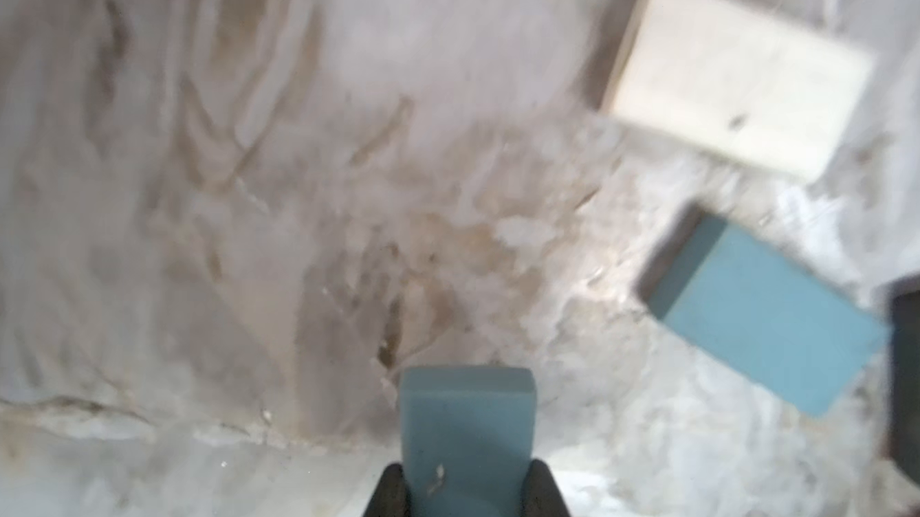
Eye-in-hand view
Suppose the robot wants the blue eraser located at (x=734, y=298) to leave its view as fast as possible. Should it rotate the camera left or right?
left

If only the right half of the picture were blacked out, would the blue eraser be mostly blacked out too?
yes

